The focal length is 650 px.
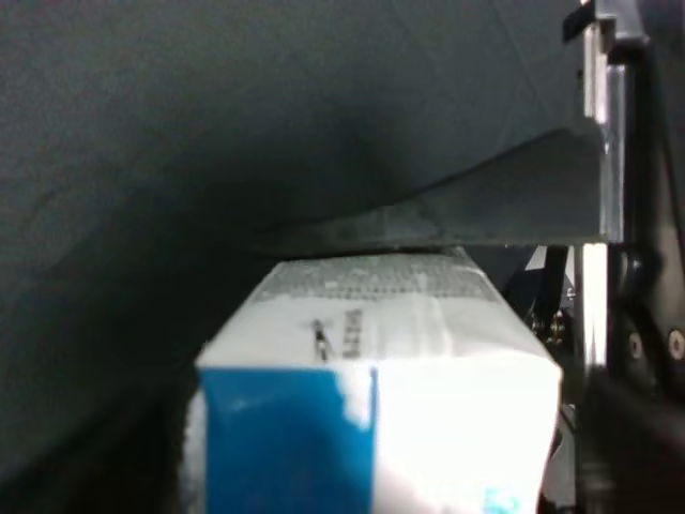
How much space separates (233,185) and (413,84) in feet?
0.518

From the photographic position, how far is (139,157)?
290 millimetres

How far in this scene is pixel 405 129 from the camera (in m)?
0.411

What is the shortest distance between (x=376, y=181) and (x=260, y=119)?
0.087m

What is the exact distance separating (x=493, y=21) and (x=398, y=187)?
172 mm

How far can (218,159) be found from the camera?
31.7cm

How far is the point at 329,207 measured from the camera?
363 mm

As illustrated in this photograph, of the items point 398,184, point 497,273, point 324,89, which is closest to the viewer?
point 324,89

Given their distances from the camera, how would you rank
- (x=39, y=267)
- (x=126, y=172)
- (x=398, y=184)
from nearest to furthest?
(x=39, y=267) < (x=126, y=172) < (x=398, y=184)

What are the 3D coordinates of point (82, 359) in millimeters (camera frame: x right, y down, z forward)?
(-106, 43, 268)

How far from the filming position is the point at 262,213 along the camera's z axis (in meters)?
0.332

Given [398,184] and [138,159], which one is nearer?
[138,159]

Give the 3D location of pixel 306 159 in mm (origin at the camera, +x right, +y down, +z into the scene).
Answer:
(-19, -51, 355)

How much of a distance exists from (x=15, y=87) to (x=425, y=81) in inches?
9.97

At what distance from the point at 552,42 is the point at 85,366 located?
1.476 feet

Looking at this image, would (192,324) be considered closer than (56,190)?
No

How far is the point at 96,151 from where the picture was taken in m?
0.277

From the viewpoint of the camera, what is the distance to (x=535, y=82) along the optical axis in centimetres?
52.1

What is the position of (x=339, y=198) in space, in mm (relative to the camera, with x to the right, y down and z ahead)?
(-1, -31, 369)

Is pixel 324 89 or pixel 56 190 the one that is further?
pixel 324 89

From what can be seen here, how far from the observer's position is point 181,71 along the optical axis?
306 millimetres

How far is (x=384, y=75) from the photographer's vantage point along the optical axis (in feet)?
1.314
